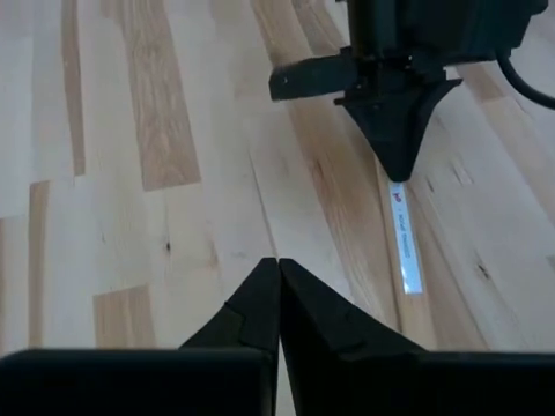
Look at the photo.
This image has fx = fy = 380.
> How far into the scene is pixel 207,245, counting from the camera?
27.6cm
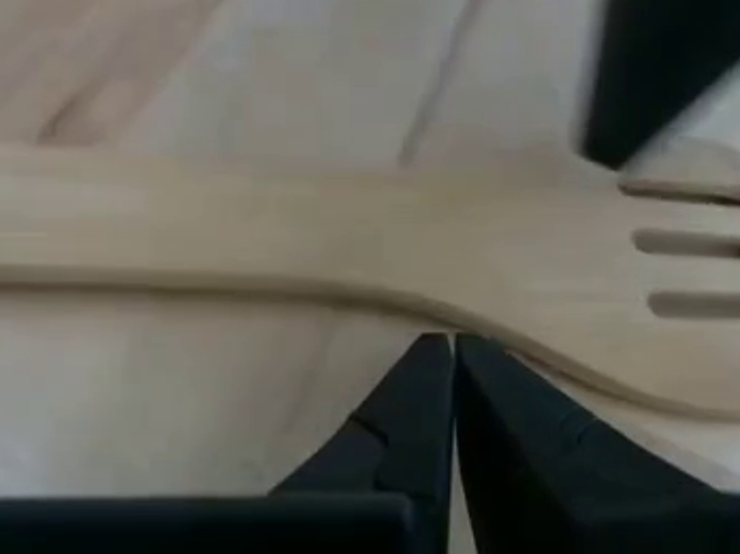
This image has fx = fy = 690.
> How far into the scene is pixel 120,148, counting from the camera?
11.3cm
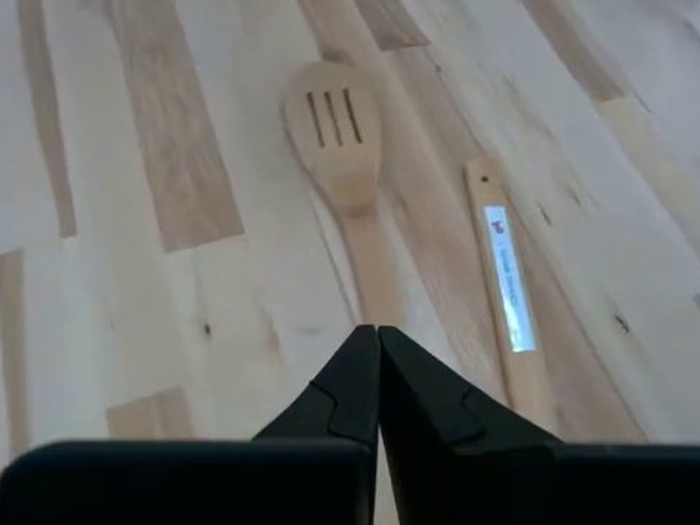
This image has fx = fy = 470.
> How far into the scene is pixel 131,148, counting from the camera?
28.9cm
